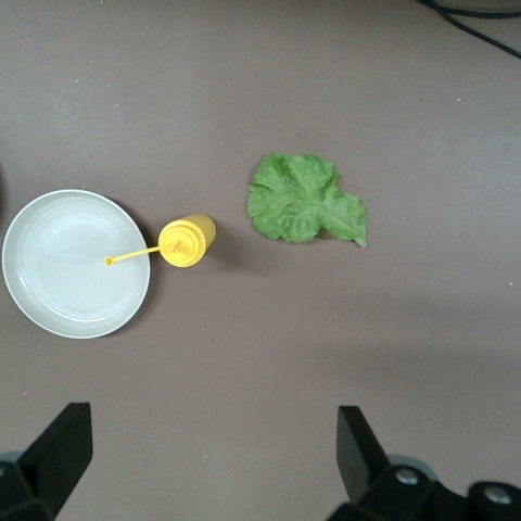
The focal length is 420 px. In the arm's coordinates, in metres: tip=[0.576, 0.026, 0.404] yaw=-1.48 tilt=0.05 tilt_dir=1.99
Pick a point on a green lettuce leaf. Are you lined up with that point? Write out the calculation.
Green lettuce leaf: at (297, 200)
Where the gripper would land: (248, 267)
Error right in the picture: about 0.064 m
Error up in the picture: about 0.088 m
Picture right, in the arm's axes = (cos(yaw), sin(yaw)) = (cos(-1.48), sin(-1.48)) = (0.091, -0.996)
Picture up, in the arm's axes = (-sin(yaw), cos(yaw)) = (0.996, 0.091)
Move = error right * picture right + error up * picture up = 0.064 * (0.091, -0.996) + 0.088 * (0.996, 0.091) = (0.093, -0.056) m
New position = tip + move = (0.576, 0.026) + (0.093, -0.056) = (0.669, -0.030) m
Distance to move = sqrt(0.093^2 + (-0.056)^2) = 0.109 m
Lined up (within 0.02 m)? 0.109 >= 0.02, so no
